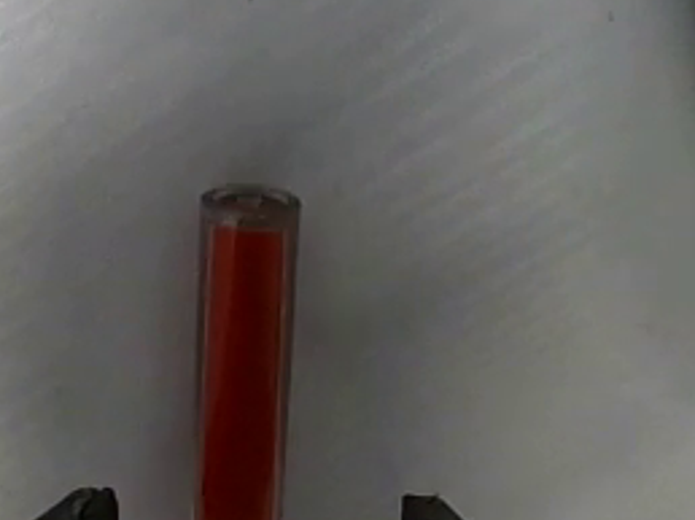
Question: Out of pixel x=545, y=491 and pixel x=324, y=157, which one is the farther away? Reply in plain English.
Answer: That would be pixel x=545, y=491.

Question: Tell me the distance from the viewpoint to pixel x=564, y=4. Reply in plain English.
Answer: Pixel x=564, y=4 sits about 14.2cm away.

Question: Give me the range from the camera to pixel x=405, y=12. Reply in plain English.
Answer: 13.9cm or so.

Question: So how far away from us is pixel x=22, y=499 in this picture? Reply in plain English.
Answer: 15.1cm from the camera.

Question: Between pixel x=79, y=227 and pixel x=453, y=472, which is further from where the shot was taken? Reply in plain English.
Answer: Pixel x=453, y=472 is further away.

